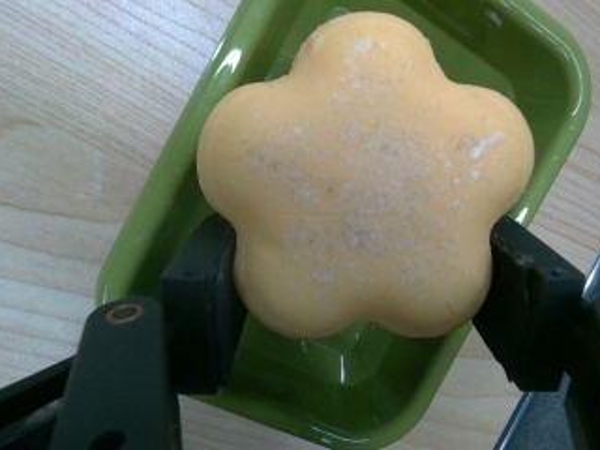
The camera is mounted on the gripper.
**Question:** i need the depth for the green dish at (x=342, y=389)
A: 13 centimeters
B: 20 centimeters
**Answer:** A

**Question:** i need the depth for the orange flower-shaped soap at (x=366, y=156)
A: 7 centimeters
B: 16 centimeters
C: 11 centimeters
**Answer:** A

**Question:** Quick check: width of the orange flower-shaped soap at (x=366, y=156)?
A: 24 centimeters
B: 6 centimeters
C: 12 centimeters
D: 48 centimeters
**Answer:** B

